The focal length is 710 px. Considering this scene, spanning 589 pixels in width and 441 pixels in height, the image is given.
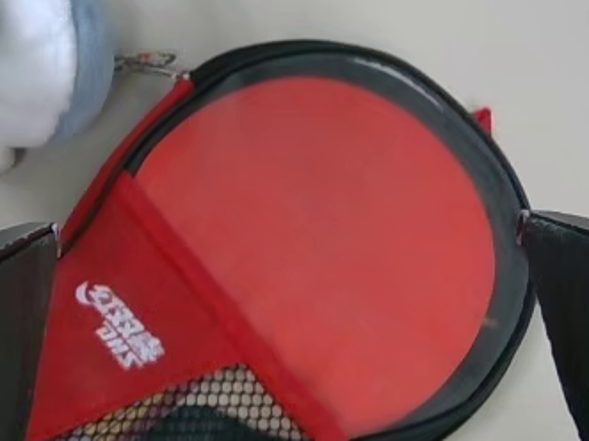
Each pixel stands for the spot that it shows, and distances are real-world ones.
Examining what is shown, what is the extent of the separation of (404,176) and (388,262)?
4.3 centimetres

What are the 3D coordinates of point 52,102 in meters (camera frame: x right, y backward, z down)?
(-0.085, -0.239, -0.042)

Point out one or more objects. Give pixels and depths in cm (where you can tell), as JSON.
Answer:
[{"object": "black mesh pocket", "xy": [153, 438]}, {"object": "white logo", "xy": [123, 319], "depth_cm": 24.9}]

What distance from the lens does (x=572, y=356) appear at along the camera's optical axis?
3.73 inches

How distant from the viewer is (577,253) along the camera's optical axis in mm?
92

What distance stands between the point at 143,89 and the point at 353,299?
0.413 ft

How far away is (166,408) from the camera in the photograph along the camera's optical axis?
24.4 cm

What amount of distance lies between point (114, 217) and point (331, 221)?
9.1 centimetres

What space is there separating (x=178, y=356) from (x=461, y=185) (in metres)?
0.16

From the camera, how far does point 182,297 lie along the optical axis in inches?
10.22

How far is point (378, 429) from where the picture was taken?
27.5cm

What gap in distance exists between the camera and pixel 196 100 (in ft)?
0.97

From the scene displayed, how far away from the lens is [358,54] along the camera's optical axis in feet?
1.10

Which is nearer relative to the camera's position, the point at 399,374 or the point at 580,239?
the point at 580,239

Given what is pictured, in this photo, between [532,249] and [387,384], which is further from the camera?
[387,384]

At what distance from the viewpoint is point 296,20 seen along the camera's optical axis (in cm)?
34.8

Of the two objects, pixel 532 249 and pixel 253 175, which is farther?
pixel 253 175

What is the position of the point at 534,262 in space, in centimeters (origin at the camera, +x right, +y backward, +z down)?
(3.3, -10.3, 0.6)
